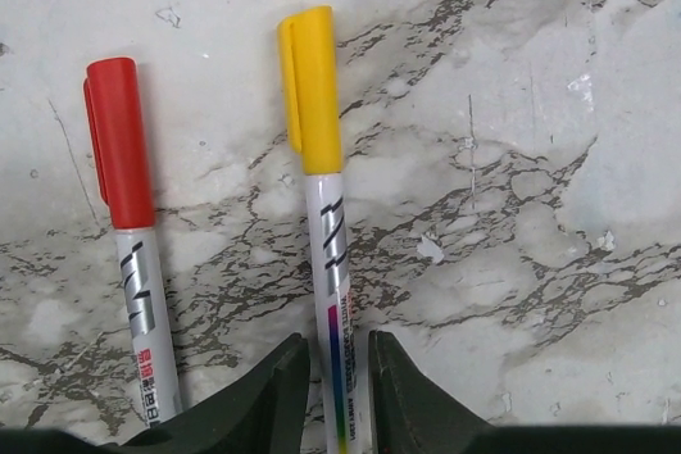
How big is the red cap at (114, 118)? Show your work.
Actual size: about 4.1 cm
Edge pixels: (107, 59), (128, 228)
Size in pixels = sqrt((128 - 107)^2 + (228 - 59)^2) = 170 px
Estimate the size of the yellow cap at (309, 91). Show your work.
Actual size: about 3.9 cm
Edge pixels: (304, 11), (316, 174)
Size in pixels = sqrt((316 - 304)^2 + (174 - 11)^2) = 163 px
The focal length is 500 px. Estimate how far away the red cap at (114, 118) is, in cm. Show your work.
Depth = focal length * actual size / size in pixels = 500 * 4.1 / 170 = 12.1 cm
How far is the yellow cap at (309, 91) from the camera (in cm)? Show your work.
Depth = focal length * actual size / size in pixels = 500 * 3.9 / 163 = 12.0 cm
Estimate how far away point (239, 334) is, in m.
0.149
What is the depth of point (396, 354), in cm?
12.1
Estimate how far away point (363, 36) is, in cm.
13.4
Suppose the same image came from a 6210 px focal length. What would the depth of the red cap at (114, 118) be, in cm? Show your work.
Depth = focal length * actual size / size in pixels = 6210 * 4.1 / 170 = 149.8 cm
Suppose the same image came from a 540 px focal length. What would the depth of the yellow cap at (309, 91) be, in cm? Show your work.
Depth = focal length * actual size / size in pixels = 540 * 3.9 / 163 = 12.9 cm
